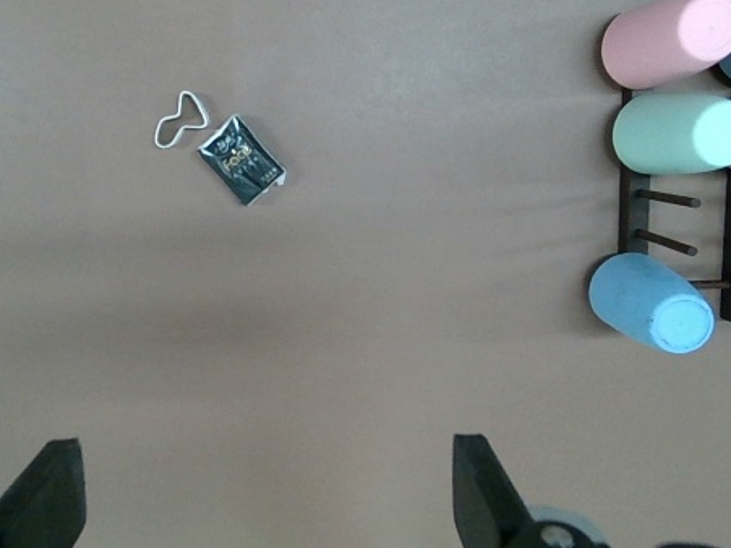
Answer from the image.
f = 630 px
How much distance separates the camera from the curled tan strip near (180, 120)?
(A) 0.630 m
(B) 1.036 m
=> (A)
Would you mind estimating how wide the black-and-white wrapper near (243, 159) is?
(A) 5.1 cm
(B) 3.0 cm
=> (A)
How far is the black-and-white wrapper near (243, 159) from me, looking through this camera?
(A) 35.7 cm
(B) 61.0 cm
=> (B)
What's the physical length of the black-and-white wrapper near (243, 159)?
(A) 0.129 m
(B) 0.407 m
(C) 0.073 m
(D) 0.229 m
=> (C)
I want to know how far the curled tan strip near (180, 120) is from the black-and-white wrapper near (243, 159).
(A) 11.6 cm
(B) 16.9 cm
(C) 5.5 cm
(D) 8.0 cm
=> (D)
